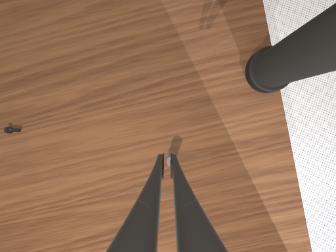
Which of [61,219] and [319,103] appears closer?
[61,219]

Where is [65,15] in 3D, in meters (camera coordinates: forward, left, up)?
(0.327, 0.216, 0.234)

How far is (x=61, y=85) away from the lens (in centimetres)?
33.5

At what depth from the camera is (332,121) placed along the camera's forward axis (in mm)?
982

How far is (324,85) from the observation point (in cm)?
97.2

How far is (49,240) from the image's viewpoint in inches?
13.90

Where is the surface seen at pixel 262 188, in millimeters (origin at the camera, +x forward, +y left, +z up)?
(336, -206, -136)

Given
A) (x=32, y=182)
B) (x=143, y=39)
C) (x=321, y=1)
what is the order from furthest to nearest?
1. (x=321, y=1)
2. (x=32, y=182)
3. (x=143, y=39)

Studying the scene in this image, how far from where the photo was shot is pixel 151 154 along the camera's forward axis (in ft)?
1.108

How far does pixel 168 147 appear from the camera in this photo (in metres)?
0.336

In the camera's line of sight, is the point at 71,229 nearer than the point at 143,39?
No

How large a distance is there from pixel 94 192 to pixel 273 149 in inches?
15.83

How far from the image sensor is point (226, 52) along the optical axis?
32.3 centimetres

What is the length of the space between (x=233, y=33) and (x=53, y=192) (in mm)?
522

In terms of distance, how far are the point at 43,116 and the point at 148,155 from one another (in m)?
0.248

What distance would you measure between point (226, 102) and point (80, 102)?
1.031 ft

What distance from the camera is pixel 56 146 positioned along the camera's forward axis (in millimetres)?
342
